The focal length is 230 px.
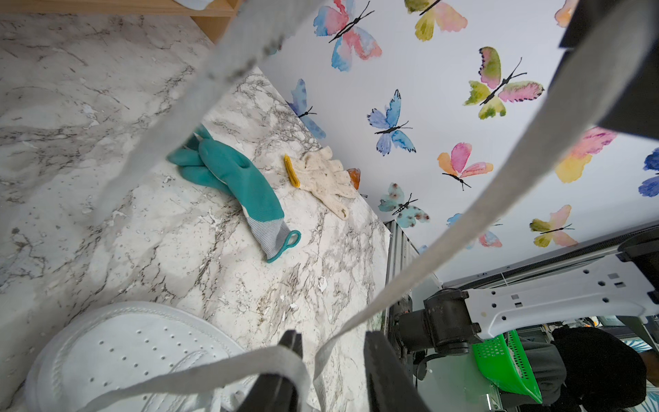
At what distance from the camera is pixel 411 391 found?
0.063 m

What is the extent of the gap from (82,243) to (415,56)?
1.889 ft

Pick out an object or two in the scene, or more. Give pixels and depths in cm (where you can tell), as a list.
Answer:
- matt woven cloth lace (463, 222)
- strand (499, 199)
- smooth perforated leather-look shoe (117, 356): 14.3 cm
- rubbery glove (231, 178): 28.4 cm
- glossy marbled table (71, 107): 22.5 cm

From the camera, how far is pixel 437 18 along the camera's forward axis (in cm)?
43.9

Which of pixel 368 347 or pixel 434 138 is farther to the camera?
pixel 434 138

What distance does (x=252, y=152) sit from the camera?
1.252ft

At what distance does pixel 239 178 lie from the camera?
0.288 m

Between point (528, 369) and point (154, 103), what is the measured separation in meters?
1.118

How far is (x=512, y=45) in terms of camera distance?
1.406 ft

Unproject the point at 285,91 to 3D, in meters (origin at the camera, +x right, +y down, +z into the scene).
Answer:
(-0.119, -0.282, 0.586)

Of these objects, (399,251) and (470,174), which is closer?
(470,174)

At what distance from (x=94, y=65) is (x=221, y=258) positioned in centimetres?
24.6

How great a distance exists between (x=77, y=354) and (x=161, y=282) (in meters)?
0.087

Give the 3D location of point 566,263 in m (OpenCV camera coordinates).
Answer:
(0.582, 0.125, 0.574)

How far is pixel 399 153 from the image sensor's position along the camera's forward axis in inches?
23.26

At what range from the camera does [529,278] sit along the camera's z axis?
0.616 m

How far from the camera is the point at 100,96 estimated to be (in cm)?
24.9

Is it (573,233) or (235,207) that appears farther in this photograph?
(573,233)
